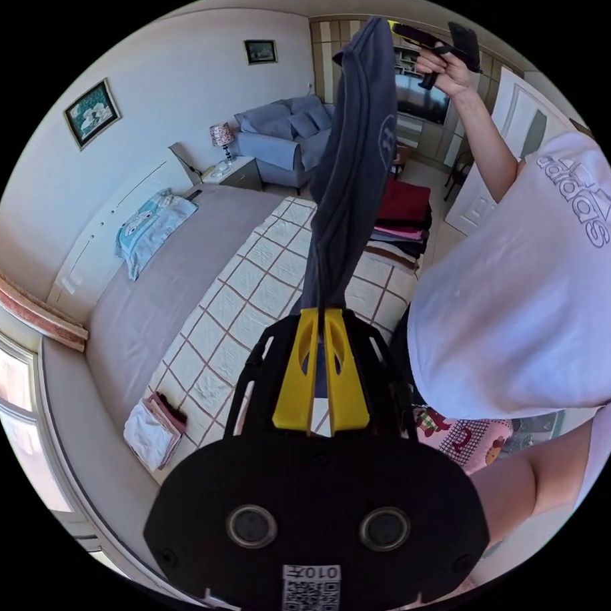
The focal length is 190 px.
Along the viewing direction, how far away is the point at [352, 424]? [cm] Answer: Maybe 5.9cm.
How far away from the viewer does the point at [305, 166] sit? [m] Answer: Estimated at 1.853m.
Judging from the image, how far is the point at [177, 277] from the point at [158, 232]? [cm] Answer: Somewhere around 61.9cm.
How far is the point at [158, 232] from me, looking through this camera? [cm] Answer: Approximately 124.6cm.
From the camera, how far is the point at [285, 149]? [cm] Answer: About 158.6cm from the camera.
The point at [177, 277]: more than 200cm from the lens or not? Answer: Nope.
